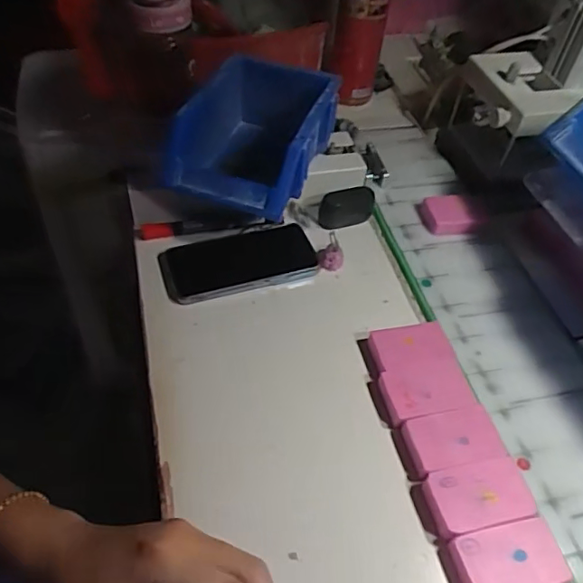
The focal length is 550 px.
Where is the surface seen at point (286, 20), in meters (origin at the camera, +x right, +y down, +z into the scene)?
(-0.008, -0.367, 0.753)

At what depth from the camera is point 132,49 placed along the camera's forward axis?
62.7 cm

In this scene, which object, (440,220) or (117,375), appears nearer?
(440,220)

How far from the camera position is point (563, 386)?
1.550 ft

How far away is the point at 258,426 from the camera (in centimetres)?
44.3

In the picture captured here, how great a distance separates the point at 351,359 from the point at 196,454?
0.157 metres

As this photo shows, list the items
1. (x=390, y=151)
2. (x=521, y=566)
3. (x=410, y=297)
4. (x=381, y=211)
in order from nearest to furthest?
(x=521, y=566)
(x=410, y=297)
(x=381, y=211)
(x=390, y=151)

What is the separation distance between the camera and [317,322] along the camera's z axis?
51.0cm

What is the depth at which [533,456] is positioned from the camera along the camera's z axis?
1.394 feet

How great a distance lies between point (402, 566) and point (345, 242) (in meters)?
0.319

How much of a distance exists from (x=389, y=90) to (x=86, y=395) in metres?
0.812

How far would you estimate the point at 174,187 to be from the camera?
0.507 meters

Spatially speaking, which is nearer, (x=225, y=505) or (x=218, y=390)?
(x=225, y=505)

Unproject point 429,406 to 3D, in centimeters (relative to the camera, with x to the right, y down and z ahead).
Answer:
(11.1, 9.2, 43.6)

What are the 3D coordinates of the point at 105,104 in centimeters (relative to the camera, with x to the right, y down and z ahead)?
(-26.5, -26.6, 78.1)

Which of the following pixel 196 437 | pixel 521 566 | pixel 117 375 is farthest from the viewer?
pixel 117 375

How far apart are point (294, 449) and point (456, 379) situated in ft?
0.486

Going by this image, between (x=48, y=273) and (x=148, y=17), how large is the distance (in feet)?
3.321

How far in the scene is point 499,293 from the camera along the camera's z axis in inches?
21.31

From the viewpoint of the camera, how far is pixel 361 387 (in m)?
0.466

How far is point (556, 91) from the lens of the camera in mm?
586

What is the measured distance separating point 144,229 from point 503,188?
40.8 centimetres

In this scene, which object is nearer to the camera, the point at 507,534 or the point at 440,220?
the point at 507,534
